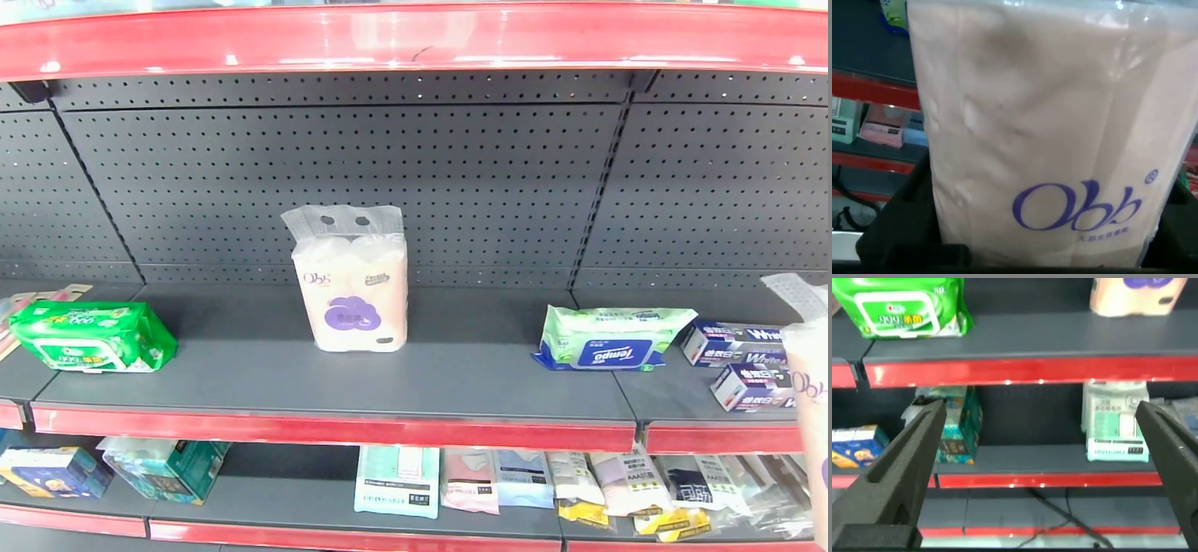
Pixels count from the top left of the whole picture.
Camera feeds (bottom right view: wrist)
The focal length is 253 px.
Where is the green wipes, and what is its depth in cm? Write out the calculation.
Pixel: (895, 308)
Opposite edges: (844, 308), (966, 308)
Span in the image = 966 − 844 = 122 px
True span ≈ 19.8 cm
Distance from the camera = focal length × true span / span in the image = 253 × 19.8 / 122 = 41.1 cm
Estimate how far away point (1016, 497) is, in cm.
107.7
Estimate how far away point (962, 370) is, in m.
0.416
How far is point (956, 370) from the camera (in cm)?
41.7
